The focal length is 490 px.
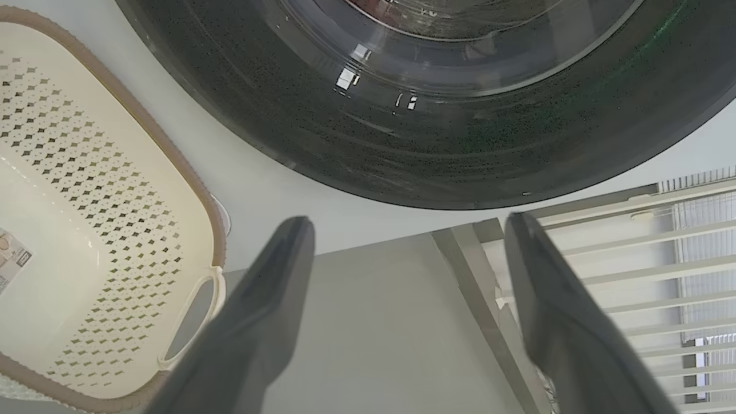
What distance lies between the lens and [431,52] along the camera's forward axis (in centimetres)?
40.3

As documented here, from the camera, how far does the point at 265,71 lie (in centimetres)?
37.4

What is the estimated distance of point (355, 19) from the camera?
0.408m

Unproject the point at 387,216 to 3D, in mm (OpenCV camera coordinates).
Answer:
(22, 11, 512)

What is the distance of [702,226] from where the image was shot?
1477 mm

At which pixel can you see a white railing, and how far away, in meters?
(668,280), 1.668 meters

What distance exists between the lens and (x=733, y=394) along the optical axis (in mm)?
2080

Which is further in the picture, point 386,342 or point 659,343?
point 659,343

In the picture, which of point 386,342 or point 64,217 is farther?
point 386,342

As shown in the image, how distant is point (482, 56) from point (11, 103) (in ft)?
1.365

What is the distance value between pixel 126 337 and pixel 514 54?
1.376ft

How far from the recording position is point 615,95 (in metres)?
0.342

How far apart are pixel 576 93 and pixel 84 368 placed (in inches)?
18.28

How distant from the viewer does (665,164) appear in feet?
1.347

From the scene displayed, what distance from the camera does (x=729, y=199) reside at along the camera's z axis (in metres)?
1.416

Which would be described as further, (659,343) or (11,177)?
(659,343)

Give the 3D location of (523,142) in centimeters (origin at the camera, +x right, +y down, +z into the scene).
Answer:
(12.7, -5.1, 38.4)

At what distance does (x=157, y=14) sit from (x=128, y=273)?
291mm
